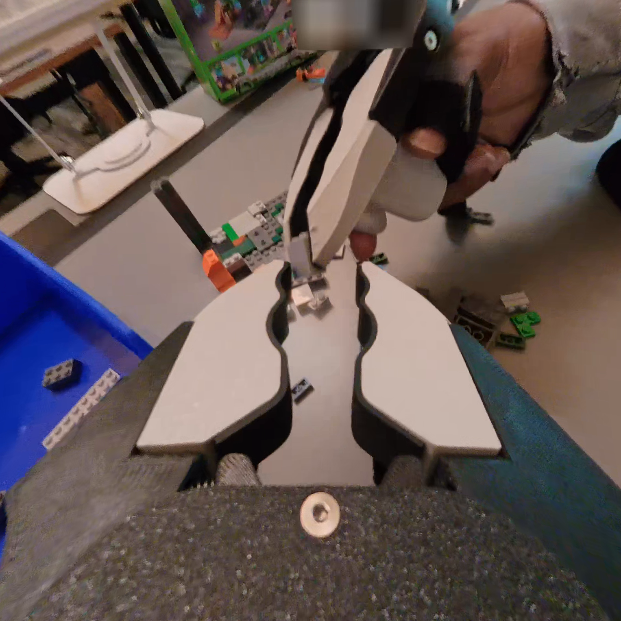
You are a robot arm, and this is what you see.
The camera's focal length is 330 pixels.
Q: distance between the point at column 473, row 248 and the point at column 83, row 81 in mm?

1697 mm

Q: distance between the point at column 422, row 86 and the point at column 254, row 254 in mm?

210 mm

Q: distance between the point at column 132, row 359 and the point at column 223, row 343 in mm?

235 mm

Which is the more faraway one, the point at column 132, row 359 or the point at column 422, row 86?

the point at column 132, row 359

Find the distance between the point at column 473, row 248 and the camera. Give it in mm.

253 mm

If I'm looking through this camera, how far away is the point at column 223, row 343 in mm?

88 mm

